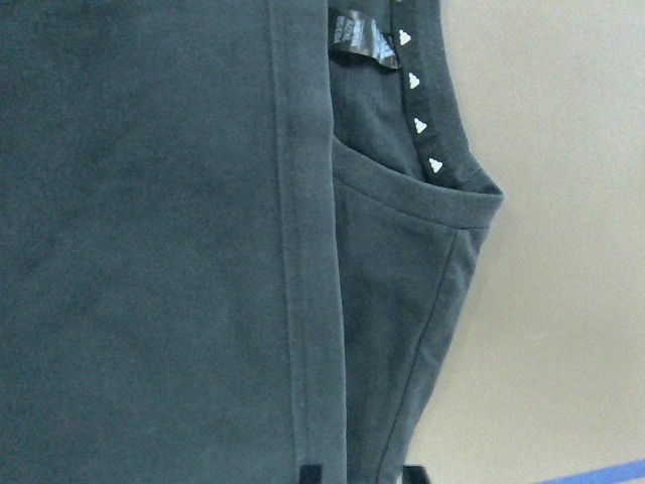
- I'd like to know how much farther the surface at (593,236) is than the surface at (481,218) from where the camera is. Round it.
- 3 centimetres more distance.
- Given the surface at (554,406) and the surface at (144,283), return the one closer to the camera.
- That would be the surface at (144,283).
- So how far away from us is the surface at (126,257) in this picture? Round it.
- It's about 17 centimetres away.
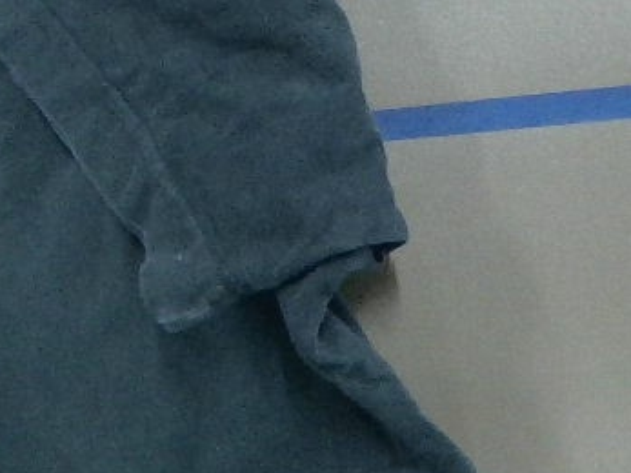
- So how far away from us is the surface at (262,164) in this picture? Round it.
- It's about 23 centimetres away.
